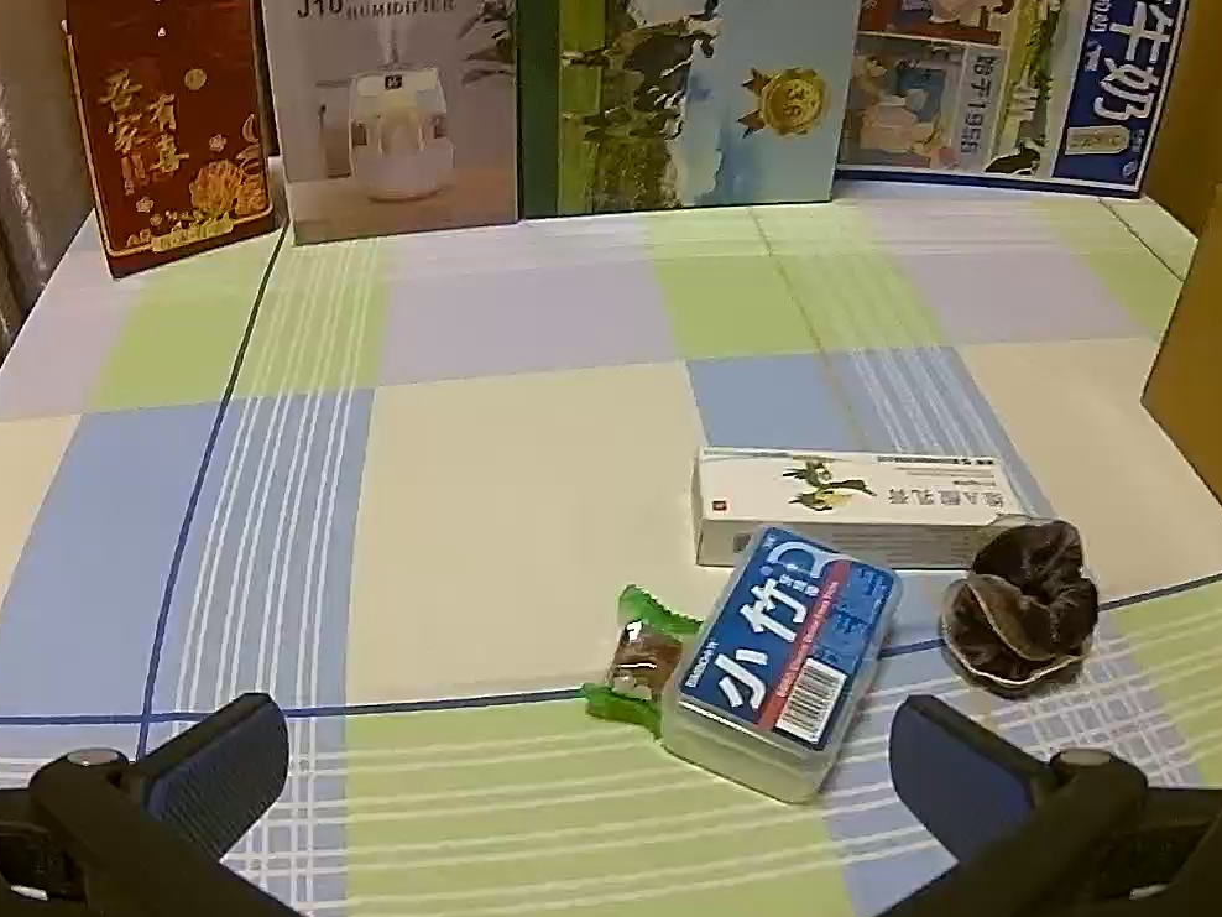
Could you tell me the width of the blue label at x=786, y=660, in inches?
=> 1.9 in wide.
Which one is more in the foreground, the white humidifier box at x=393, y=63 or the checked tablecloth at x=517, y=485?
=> the checked tablecloth
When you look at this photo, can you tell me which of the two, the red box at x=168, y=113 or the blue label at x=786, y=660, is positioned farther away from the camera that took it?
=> I think the red box.
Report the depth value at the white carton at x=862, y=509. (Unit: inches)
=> It's roughly 13.0 in from the lens.
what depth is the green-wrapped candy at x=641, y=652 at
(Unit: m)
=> 0.298 m or so.
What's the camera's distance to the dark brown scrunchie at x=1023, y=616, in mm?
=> It's 291 mm away.
